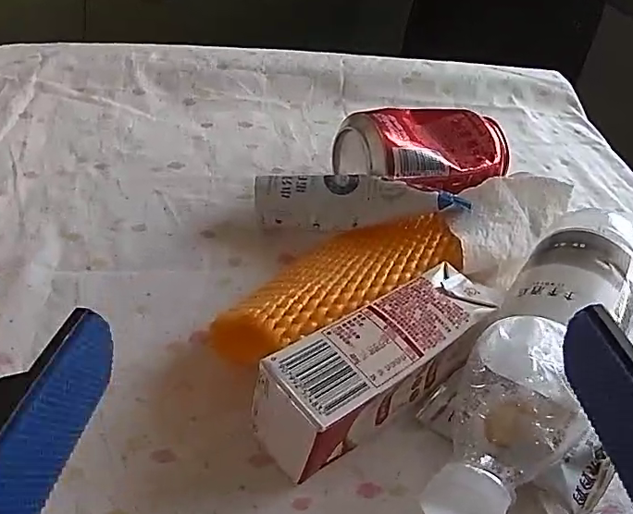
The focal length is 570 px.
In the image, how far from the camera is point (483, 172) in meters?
0.356

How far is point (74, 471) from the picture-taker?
0.698 feet

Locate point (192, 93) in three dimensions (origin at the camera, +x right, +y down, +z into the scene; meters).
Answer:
(-0.098, -0.126, 0.426)

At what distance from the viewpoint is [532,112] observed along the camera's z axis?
53.2 centimetres

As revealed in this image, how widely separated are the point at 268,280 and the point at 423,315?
9.0cm

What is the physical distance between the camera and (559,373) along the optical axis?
211 millimetres

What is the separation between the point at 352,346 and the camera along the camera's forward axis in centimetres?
22.6

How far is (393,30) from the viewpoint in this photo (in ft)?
5.135

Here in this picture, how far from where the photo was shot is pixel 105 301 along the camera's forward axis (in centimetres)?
28.1

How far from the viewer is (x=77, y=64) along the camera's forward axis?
40.1 centimetres

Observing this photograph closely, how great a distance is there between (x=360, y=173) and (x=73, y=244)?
0.575ft

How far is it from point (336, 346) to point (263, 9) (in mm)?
1552

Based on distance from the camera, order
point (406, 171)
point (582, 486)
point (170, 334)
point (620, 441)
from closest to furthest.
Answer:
point (620, 441) < point (582, 486) < point (170, 334) < point (406, 171)

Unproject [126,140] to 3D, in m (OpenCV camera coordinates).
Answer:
(-0.134, -0.079, 0.379)

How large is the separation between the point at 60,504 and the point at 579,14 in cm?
116.0

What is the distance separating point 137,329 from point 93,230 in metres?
0.077

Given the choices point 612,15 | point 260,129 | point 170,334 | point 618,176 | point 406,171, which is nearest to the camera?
point 170,334

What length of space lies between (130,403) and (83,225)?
12.2 centimetres

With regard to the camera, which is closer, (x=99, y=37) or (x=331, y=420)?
(x=331, y=420)

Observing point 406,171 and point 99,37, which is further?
point 99,37

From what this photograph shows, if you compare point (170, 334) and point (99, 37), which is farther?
point (99, 37)

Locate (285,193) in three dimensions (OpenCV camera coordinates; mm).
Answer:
(-18, -36, 322)

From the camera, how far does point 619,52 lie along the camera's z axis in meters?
0.922
